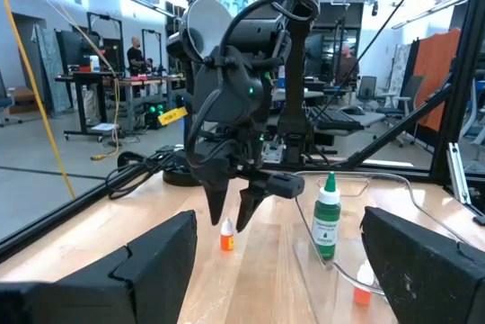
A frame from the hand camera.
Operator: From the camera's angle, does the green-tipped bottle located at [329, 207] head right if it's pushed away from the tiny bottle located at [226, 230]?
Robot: Yes.
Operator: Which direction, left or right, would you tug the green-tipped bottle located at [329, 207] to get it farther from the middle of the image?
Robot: Right.
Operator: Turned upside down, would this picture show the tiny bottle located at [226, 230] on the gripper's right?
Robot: Yes.
